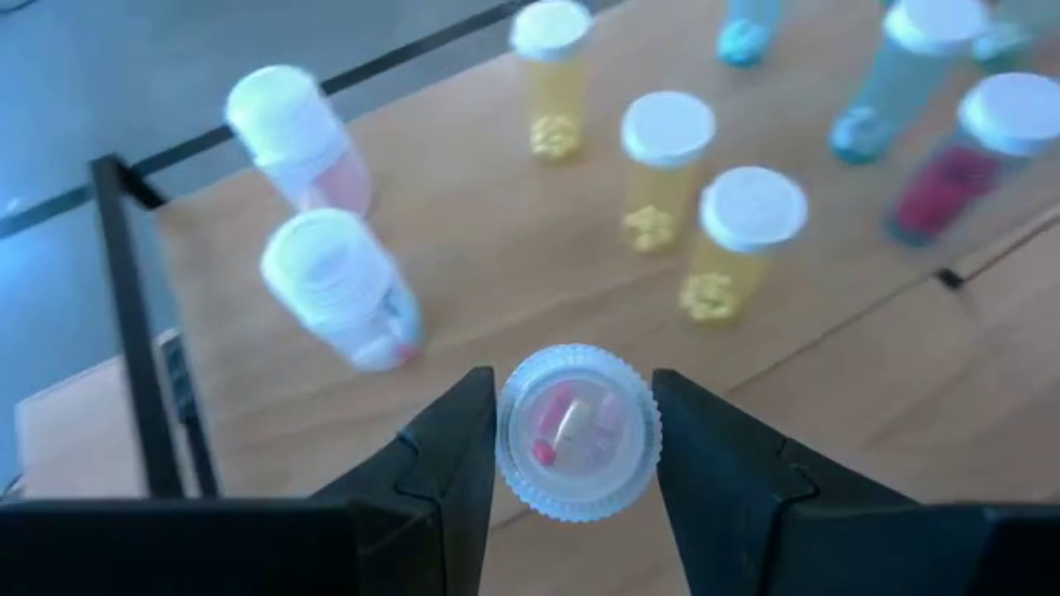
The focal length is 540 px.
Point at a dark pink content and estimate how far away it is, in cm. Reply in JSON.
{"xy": [979, 158], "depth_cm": 17.2}
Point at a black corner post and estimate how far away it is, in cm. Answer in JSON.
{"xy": [136, 315], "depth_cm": 18.2}
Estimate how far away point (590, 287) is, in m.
0.211
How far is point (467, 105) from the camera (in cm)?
25.7
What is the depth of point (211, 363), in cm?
20.8
